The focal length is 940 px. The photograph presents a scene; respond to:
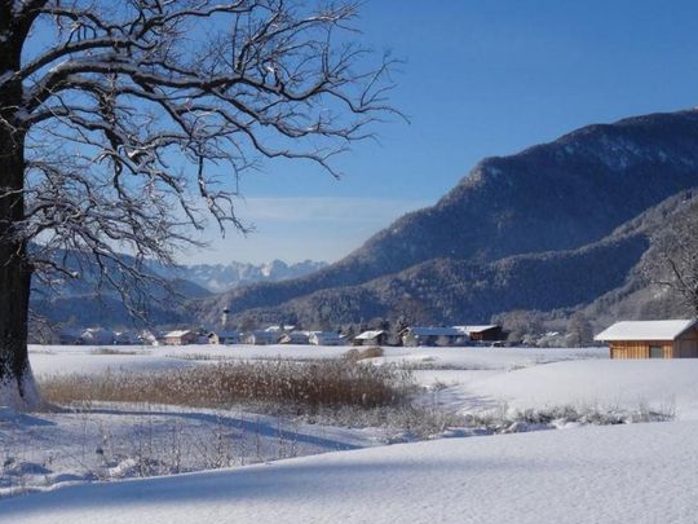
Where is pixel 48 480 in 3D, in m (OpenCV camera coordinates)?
(-2.43, 1.76, 7.57)

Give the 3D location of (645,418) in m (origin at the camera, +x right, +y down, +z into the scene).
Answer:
(4.97, 2.62, 16.03)

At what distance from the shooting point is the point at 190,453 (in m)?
9.28

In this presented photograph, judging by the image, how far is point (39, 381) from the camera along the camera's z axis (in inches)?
709

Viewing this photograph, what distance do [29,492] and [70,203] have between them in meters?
4.72

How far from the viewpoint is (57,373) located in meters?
22.4

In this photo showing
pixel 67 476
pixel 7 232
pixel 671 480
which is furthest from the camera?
pixel 7 232

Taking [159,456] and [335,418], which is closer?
[159,456]

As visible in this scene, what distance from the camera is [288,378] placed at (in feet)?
54.8

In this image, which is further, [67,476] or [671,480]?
[67,476]

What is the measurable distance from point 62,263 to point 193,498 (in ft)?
26.5

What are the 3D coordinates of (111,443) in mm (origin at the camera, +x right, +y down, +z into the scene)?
(-2419, 1843, 9561)

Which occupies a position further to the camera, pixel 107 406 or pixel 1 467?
pixel 107 406

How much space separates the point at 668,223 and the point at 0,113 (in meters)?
52.0

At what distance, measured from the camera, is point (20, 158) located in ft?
37.3

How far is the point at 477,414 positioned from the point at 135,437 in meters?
8.29

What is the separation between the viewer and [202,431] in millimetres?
10636

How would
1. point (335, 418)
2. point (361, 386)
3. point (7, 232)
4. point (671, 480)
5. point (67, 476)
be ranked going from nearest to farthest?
point (671, 480) < point (67, 476) < point (7, 232) < point (335, 418) < point (361, 386)

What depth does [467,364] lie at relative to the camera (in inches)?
1645

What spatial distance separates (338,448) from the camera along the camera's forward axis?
1046cm

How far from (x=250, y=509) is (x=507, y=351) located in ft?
168

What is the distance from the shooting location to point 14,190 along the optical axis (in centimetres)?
1085

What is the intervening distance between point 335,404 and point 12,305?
20.9 ft
